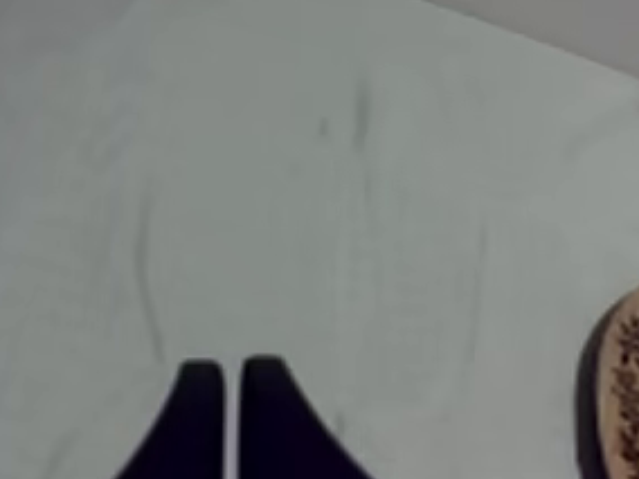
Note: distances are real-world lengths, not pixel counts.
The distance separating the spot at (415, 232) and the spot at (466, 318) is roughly 58 mm.
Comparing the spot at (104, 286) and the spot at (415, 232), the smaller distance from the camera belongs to the spot at (104, 286).
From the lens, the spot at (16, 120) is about 422 mm away.
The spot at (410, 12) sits 646 mm from the camera.
